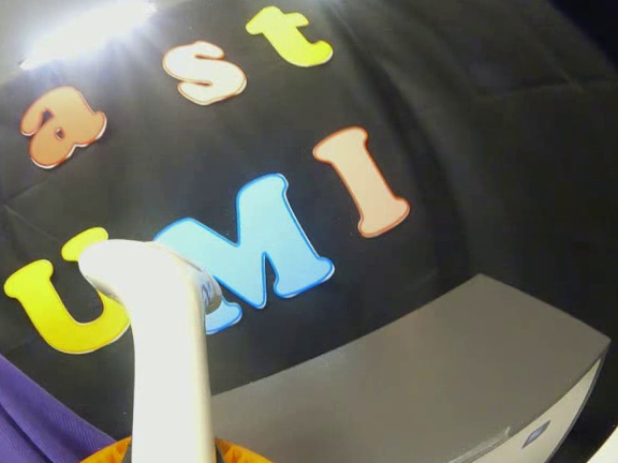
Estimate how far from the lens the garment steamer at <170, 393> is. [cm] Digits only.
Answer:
10.0
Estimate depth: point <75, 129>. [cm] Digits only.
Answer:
70.0
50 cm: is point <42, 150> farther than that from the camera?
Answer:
Yes.
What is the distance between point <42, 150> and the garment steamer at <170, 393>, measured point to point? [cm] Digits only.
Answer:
87.7
